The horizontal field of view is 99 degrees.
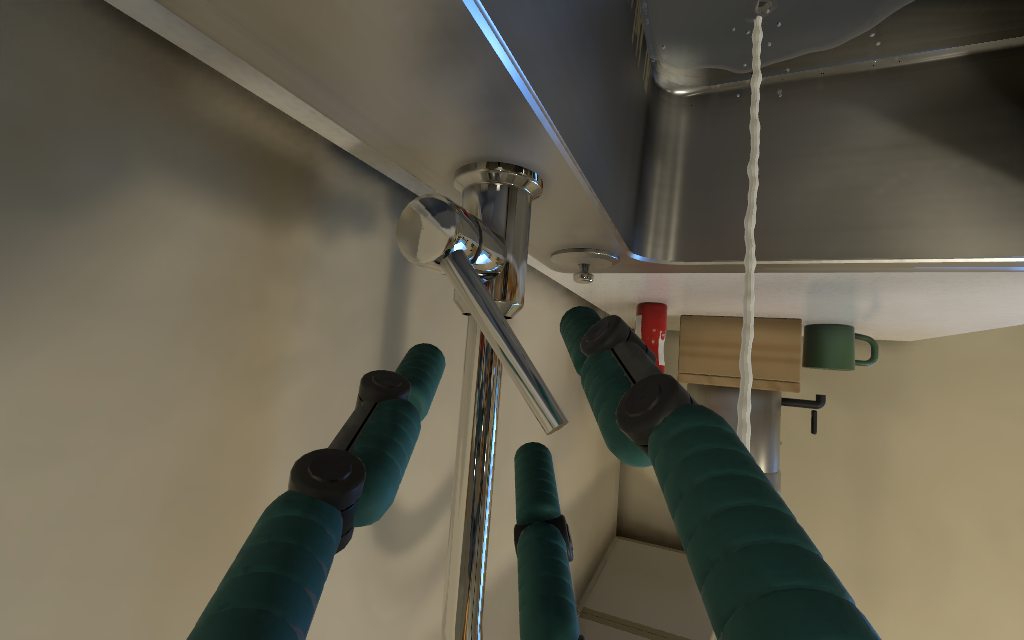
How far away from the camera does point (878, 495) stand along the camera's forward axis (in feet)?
3.344

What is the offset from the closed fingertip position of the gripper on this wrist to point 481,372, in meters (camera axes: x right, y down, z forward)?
(-0.017, 0.000, 0.082)

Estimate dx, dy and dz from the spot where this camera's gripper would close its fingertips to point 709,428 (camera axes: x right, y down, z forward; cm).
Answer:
(3.3, -1.1, -9.0)

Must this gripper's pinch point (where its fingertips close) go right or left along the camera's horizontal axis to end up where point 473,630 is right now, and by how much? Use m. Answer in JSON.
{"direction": "left", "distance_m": 0.021}

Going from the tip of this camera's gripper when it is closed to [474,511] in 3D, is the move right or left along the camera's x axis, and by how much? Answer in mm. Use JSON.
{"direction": "left", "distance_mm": 21}

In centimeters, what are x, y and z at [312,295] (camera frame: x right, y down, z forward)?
(-11.3, -1.4, 24.9)

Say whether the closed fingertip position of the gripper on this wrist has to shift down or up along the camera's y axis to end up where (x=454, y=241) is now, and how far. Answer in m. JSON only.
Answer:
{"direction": "up", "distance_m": 0.064}

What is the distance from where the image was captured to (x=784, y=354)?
0.779 metres

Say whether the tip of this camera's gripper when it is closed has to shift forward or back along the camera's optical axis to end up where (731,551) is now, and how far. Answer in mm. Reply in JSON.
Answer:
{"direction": "back", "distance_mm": 110}

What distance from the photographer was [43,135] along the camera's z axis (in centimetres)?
14.7

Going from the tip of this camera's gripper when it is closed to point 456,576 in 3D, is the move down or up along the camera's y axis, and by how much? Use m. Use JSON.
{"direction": "down", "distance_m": 0.109}

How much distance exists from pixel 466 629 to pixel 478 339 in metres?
0.154

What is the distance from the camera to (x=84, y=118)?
15.6 cm

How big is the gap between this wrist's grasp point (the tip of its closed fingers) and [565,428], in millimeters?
591

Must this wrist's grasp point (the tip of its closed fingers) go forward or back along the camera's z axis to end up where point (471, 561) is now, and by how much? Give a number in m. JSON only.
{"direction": "forward", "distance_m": 0.074}

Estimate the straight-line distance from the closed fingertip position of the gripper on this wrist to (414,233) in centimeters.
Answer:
9.0

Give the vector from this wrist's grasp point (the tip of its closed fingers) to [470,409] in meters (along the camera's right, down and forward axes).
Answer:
(-0.023, 0.020, 0.081)

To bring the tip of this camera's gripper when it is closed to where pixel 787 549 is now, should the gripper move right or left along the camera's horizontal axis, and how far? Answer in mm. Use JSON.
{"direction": "right", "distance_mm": 32}

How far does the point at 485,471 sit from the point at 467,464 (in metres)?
0.011
